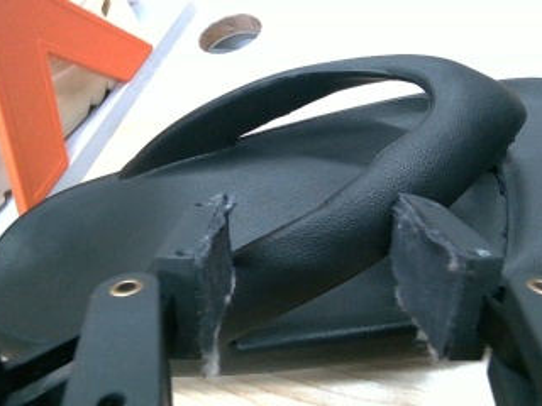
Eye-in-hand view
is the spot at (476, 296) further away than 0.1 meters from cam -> no
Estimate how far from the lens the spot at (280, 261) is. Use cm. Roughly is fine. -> 10 centimeters
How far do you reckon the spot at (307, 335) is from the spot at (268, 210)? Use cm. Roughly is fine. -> 7 centimeters
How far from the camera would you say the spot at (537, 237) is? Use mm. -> 116 millimeters
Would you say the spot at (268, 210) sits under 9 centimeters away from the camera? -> no
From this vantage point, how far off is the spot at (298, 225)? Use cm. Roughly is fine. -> 10 centimeters
